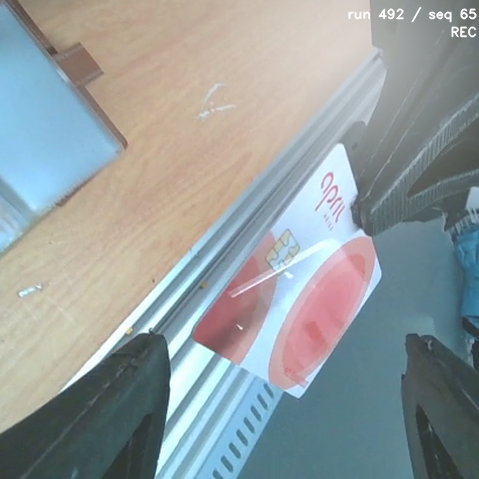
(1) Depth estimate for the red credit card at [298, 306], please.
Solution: 124 mm.
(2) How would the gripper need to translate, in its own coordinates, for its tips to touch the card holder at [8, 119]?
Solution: 142 mm left, 7 mm up, 150 mm forward.
